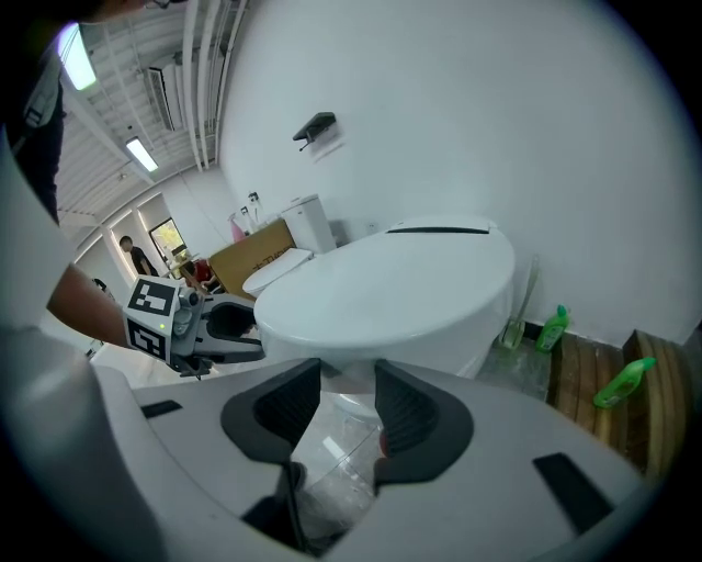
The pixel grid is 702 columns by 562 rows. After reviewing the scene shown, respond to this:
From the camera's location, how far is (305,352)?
110mm

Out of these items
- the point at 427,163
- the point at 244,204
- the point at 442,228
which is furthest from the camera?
the point at 244,204

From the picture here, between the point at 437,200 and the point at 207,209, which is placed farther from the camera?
the point at 207,209

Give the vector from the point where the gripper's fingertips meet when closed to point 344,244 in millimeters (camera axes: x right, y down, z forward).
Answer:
(-32, -311, 1055)

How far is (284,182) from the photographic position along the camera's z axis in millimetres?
1286

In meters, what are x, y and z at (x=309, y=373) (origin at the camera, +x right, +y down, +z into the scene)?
(-0.023, 0.053, 0.086)

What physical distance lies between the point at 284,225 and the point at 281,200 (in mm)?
627

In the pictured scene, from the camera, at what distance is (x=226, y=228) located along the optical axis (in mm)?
3501

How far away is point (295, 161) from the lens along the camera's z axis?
1023 millimetres

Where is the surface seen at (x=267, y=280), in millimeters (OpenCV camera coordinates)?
(-447, 0, 837)

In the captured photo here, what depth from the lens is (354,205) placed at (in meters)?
0.885

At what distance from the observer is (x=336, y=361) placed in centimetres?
10.5

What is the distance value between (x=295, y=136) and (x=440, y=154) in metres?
0.781

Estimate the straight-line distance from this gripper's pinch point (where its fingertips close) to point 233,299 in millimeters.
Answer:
216

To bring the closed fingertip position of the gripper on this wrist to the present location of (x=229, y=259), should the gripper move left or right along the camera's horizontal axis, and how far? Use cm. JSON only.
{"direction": "left", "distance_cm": 77.0}

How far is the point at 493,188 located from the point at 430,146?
0.255m

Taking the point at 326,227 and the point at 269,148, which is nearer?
the point at 326,227

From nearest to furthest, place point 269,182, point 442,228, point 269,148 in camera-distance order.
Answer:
point 442,228 < point 269,148 < point 269,182

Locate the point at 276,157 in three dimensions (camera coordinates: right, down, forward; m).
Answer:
(-0.620, -1.040, 1.149)

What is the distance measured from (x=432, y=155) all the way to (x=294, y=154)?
0.972 metres

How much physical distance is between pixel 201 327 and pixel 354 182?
87.1 centimetres

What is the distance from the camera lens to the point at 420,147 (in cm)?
48.0

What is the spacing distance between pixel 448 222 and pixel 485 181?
0.201 metres

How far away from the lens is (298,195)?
1.245m

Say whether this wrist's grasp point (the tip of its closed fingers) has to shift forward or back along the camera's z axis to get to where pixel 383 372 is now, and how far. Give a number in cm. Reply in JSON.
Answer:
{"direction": "back", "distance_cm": 2.1}

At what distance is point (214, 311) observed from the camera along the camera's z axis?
0.197m

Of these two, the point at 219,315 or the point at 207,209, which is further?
the point at 207,209
